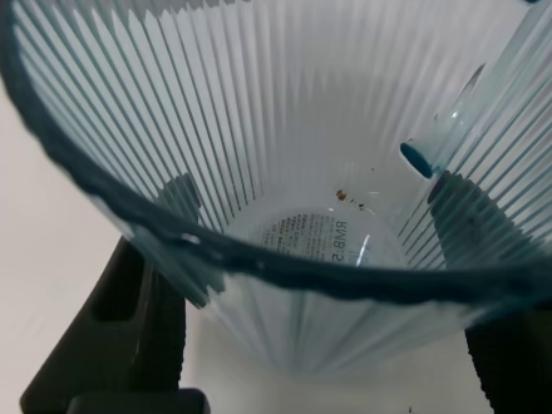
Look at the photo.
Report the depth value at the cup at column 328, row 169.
15.5 cm

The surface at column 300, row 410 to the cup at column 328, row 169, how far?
8.6 cm

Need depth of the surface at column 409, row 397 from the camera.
14.1 cm

